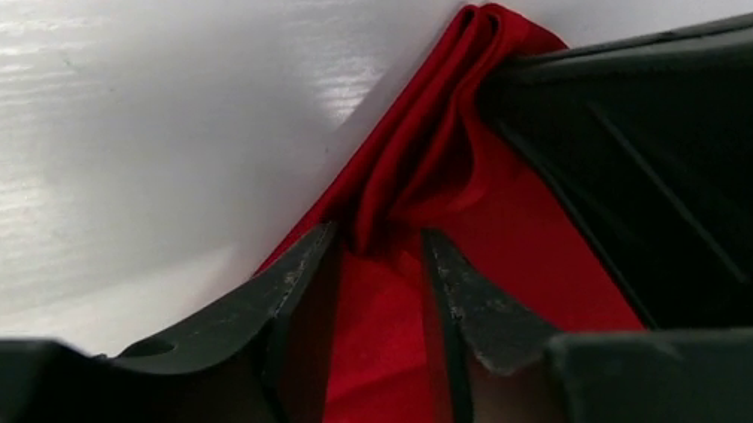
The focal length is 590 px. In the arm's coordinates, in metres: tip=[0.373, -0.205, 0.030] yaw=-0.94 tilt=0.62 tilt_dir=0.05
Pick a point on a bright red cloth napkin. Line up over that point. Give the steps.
Bright red cloth napkin: at (431, 167)
Going straight down, the gripper lands at: (364, 217)
Gap right in the picture ≈ 0.019 m
Gap up in the picture ≈ 0.012 m
Picture right, in the arm's axes = (cos(yaw), sin(yaw)) = (cos(-0.94), sin(-0.94)) = (0.590, -0.808)
Picture up, in the arm's axes = (-sin(yaw), cos(yaw)) = (0.808, 0.590)
Move = gap right * picture right + gap up * picture up = 0.019 * (0.590, -0.808) + 0.012 * (0.808, 0.590) = (0.021, -0.008) m
Target = tip + move = (0.373, -0.205) + (0.021, -0.008) = (0.394, -0.213) m
Distance to move = sqrt(0.021^2 + (-0.008)^2) = 0.022 m
Lined up before the move (within 0.02 m)? 0.022 >= 0.02, so no
